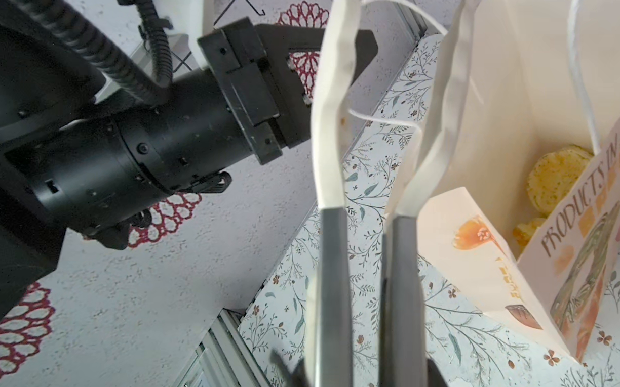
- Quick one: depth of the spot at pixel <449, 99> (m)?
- 0.092 m
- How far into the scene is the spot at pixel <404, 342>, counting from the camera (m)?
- 0.073 m
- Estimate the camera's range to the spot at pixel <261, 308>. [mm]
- 669 mm
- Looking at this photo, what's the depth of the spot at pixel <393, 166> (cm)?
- 60.6 cm
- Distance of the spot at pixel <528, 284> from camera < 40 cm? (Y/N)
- Y
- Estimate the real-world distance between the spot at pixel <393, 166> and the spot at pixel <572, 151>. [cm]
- 32.3 cm
